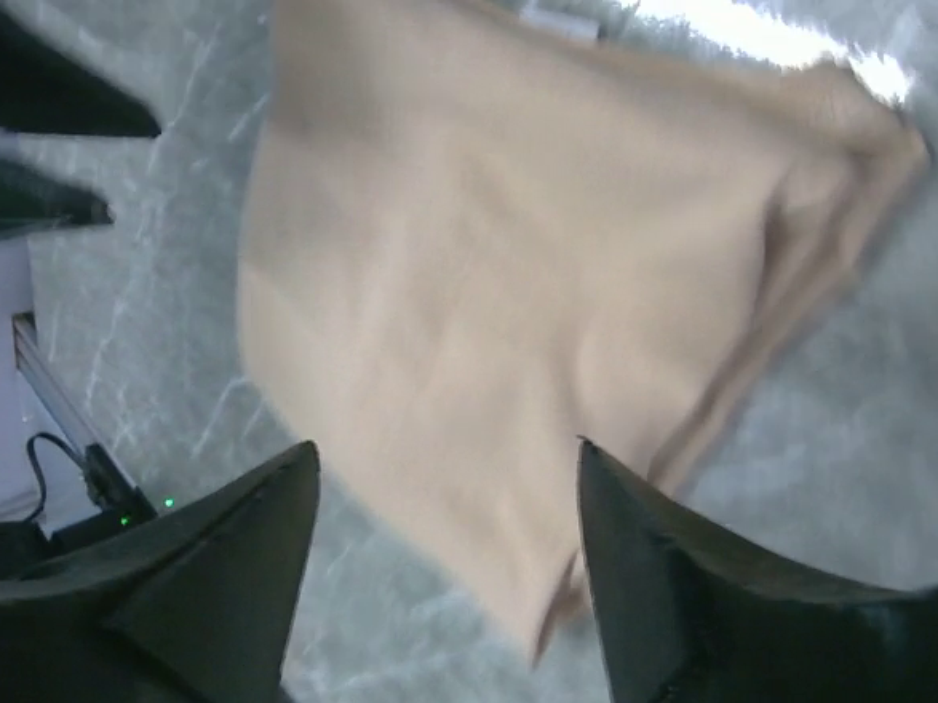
- How far forward of the tool tip is the tan cloth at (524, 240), along the tool axis?
- approx. 3.2 inches
- Is the tan cloth left or right of the gripper, and by how much?
- 0.9 inches right
